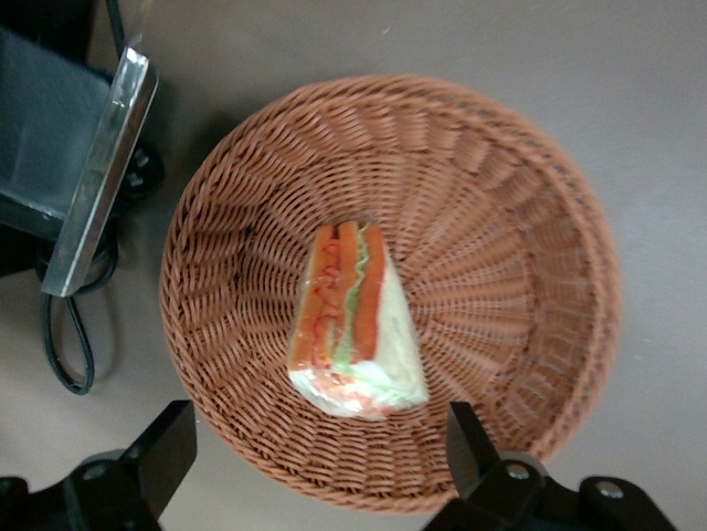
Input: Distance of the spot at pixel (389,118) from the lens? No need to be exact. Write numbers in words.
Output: twenty-six centimetres
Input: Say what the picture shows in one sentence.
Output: A wrapped sandwich lies in a round wicker basket on a plain grey surface, with black gripper fingers at the bottom of the view.
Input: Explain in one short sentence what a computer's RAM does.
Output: RAM temporarily holds the data and programs a computer is currently using.
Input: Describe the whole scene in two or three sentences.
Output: A round, reddish-brown woven basket sits on a smooth grey surface and holds a wedge-shaped sandwich with orange, red and green filling. At the upper left there is a dark object with a shiny metallic edge and a black cable beside it. Two black gripper fingers reach in from the bottom edge.
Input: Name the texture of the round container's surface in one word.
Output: Woven
